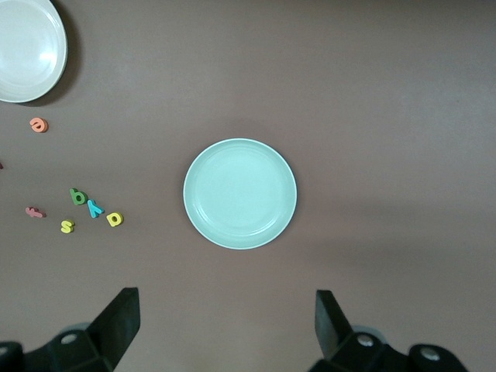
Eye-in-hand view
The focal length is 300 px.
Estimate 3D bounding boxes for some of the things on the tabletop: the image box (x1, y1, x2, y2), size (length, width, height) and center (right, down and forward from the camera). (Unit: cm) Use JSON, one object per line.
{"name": "turquoise plate", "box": [183, 139, 297, 250], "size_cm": [19.5, 19.4, 1.9], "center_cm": [-1.5, 1.6, 54.1]}

